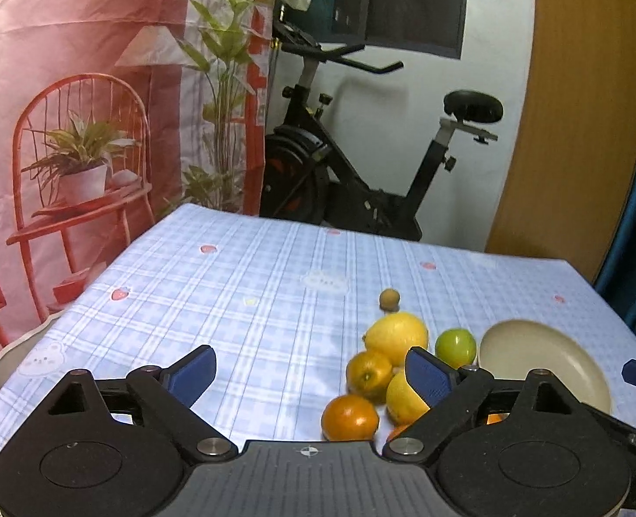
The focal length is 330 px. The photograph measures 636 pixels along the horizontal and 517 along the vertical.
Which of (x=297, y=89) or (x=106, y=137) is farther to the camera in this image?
(x=297, y=89)

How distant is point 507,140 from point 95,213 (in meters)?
1.456

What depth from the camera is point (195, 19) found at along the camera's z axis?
0.714m

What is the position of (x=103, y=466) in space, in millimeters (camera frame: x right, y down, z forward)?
(-42, 40, 43)

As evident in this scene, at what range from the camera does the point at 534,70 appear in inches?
19.48

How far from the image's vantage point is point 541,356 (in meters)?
0.326

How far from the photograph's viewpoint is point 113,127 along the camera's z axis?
67.2 centimetres

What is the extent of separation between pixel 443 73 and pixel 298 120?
24.85 inches

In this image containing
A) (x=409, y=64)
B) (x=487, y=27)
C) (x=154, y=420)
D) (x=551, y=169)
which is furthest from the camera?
(x=409, y=64)

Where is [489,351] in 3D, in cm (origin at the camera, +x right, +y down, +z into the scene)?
(19.8, 10.4, 32.5)

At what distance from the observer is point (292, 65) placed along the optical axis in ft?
4.607

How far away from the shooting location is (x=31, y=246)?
568 mm

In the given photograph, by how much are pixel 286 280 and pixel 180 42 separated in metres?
0.794

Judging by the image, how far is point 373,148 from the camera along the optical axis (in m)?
1.383

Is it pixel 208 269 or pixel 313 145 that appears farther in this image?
pixel 313 145

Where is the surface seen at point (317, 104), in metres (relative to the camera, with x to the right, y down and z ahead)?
(0.002, -0.597, 1.163)

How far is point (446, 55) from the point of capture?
1.054 m

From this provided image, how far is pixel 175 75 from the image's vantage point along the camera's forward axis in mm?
765

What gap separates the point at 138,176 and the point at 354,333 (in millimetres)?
779

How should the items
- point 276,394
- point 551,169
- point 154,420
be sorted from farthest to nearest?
1. point 551,169
2. point 276,394
3. point 154,420

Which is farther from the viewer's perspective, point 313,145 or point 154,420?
point 313,145

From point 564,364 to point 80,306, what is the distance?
0.617 m

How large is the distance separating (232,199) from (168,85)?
0.506 metres
